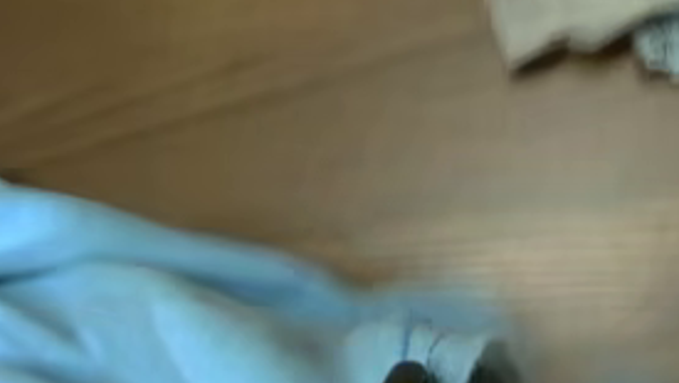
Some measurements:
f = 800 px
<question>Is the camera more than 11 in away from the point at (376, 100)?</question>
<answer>Yep.</answer>
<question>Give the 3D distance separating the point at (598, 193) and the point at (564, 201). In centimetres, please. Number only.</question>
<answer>2.0</answer>
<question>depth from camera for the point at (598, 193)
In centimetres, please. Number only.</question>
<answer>44.2</answer>
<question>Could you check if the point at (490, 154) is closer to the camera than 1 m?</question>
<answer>Yep.</answer>
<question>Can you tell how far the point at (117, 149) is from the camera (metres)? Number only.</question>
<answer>0.541</answer>
